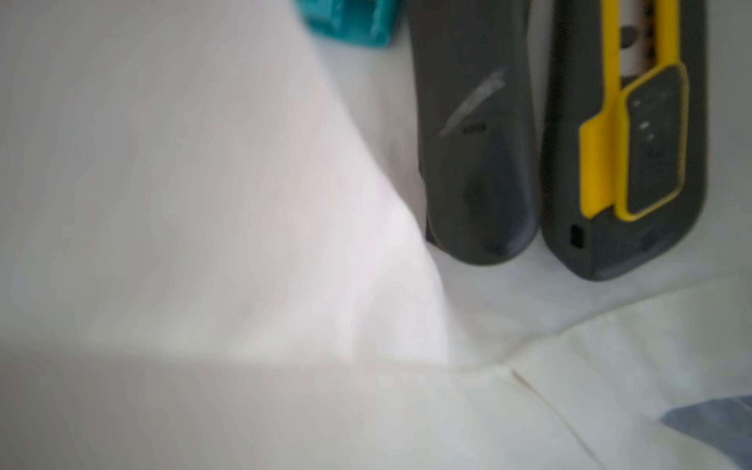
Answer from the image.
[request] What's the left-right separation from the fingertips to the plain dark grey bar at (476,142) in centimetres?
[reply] Right: 2.8 centimeters.
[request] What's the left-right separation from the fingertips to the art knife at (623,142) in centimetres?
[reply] Right: 6.5 centimeters.
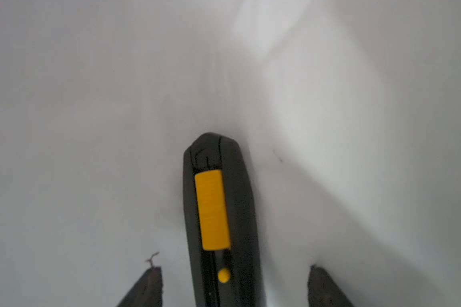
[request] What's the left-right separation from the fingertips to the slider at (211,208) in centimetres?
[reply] Left: 0.9 centimeters.
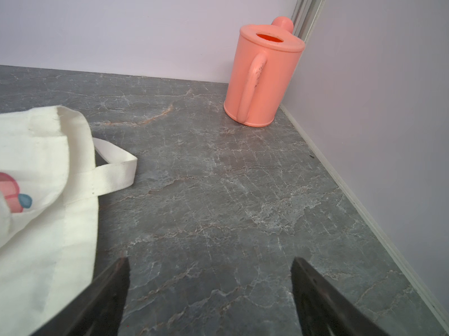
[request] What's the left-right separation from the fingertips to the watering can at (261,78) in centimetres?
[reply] Right: 7.5 centimeters.
